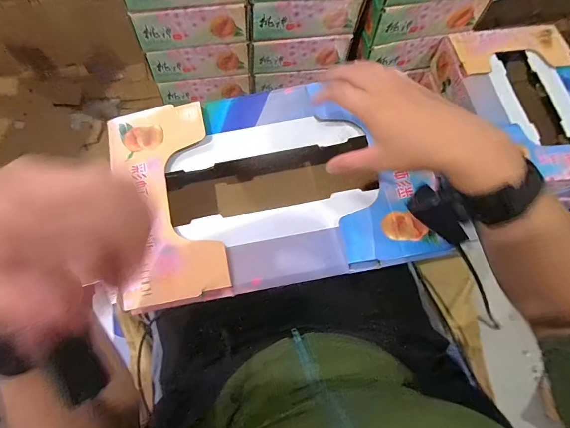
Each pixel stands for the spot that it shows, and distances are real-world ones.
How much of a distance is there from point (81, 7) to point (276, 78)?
775 mm

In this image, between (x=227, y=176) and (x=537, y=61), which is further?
(x=537, y=61)

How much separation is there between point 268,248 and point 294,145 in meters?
0.135

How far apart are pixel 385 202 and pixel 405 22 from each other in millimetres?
566

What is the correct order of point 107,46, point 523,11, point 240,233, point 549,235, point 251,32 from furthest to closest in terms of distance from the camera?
point 523,11 → point 107,46 → point 251,32 → point 240,233 → point 549,235

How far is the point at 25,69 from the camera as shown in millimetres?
1153

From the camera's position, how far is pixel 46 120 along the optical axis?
3.839ft

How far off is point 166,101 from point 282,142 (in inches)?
23.56

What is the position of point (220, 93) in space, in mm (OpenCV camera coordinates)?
(-180, -329, 904)

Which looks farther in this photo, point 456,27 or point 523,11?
point 523,11

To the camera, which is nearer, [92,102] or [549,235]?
[549,235]

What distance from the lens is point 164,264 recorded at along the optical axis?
381 mm

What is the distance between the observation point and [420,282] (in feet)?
1.753

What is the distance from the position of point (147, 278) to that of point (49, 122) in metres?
1.151

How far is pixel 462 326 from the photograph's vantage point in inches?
21.95

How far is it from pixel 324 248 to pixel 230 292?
0.399 ft

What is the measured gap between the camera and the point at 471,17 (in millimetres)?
792

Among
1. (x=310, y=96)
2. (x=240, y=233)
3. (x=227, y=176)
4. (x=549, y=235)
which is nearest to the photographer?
(x=549, y=235)

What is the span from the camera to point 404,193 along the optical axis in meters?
0.411

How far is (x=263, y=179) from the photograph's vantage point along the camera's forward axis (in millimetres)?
505

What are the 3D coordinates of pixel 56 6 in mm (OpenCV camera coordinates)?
(-769, -696, 1058)

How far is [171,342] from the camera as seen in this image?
47.0 centimetres

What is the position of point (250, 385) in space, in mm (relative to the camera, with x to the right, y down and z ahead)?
(-40, 189, 366)
